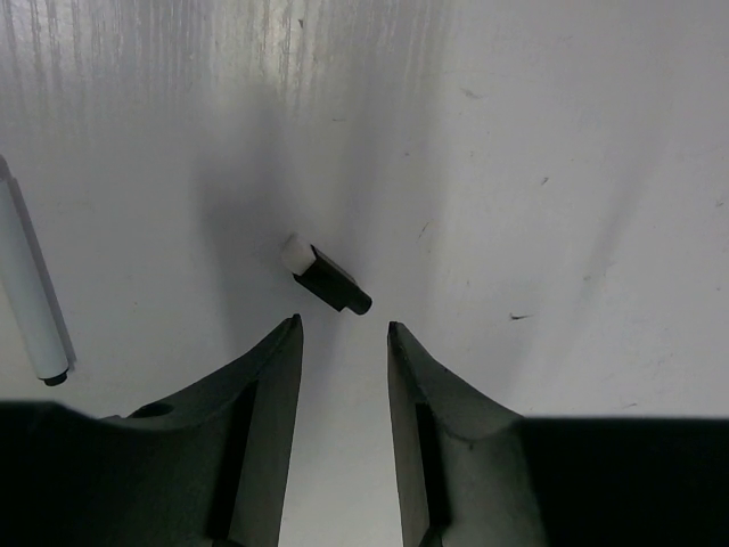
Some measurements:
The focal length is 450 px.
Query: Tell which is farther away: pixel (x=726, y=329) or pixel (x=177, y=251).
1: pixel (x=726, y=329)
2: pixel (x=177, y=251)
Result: 1: pixel (x=726, y=329)
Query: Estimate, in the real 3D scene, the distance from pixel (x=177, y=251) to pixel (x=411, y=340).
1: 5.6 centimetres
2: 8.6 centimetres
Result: 2: 8.6 centimetres
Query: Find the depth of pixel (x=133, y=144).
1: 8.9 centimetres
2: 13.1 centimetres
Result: 2: 13.1 centimetres
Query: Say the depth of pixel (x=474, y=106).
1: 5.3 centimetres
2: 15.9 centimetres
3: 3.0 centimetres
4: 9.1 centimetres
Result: 2: 15.9 centimetres
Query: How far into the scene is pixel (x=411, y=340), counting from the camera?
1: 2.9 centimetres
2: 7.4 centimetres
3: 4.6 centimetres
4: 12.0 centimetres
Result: 4: 12.0 centimetres
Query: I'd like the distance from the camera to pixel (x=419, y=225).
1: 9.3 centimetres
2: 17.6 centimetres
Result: 2: 17.6 centimetres
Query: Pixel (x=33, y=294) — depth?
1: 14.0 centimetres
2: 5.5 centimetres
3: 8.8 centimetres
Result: 1: 14.0 centimetres
